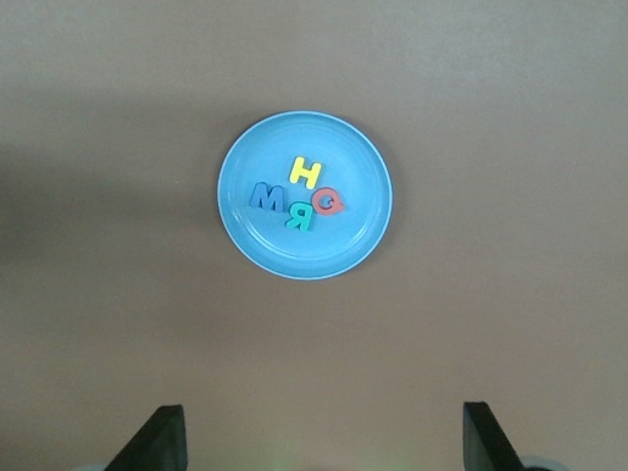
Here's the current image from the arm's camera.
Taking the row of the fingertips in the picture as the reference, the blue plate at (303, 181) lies above it.
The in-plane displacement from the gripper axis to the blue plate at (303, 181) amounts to 1.9 inches to the left and 3.1 inches up.
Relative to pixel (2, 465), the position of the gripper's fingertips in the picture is higher.
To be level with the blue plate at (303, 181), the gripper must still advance 15.5 inches.
